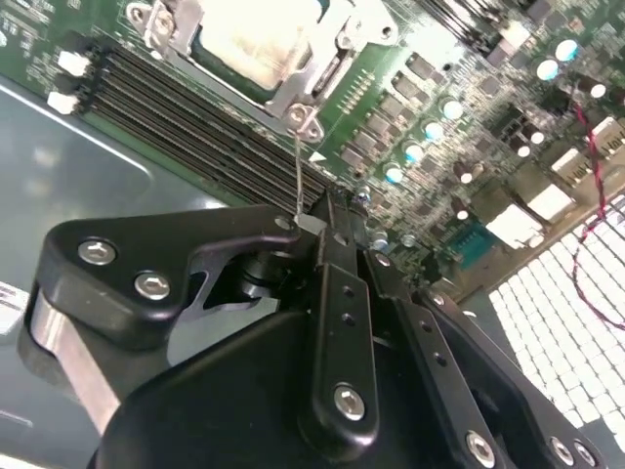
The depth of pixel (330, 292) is 8.8 cm.
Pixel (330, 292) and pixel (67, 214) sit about 19.3 cm from each other.
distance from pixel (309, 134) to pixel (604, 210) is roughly 13.7 cm
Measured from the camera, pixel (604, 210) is 16.6 cm away.
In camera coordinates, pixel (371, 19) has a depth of 16.2 cm.
